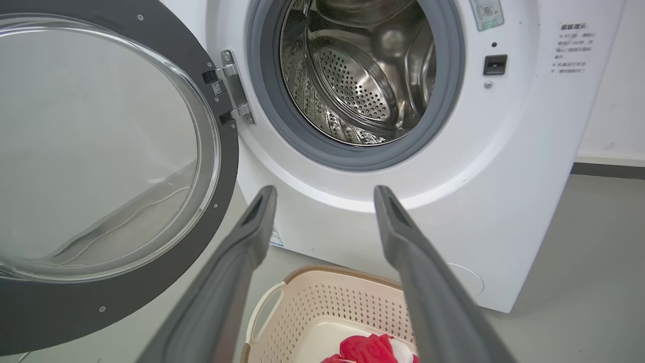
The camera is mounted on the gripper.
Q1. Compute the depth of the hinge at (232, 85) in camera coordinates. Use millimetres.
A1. 467 mm

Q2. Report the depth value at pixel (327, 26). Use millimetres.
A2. 712 mm

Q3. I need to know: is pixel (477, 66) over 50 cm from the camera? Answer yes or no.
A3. No

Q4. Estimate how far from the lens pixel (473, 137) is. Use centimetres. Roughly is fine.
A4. 34 cm

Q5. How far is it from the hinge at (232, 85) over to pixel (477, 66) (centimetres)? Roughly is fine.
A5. 40 cm

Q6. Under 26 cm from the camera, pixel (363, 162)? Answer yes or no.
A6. No

